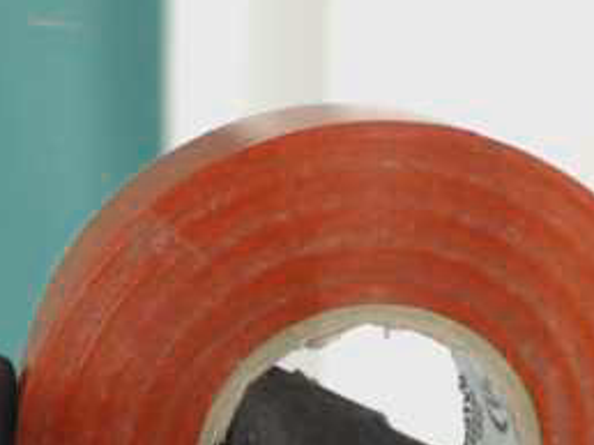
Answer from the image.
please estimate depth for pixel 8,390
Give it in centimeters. 15.1 cm
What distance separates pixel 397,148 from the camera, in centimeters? 14.5 cm
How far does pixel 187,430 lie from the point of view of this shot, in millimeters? 145 mm
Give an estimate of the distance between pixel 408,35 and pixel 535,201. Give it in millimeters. 184 mm
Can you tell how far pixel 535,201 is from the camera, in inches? 5.8 in
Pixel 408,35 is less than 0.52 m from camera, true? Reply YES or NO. YES
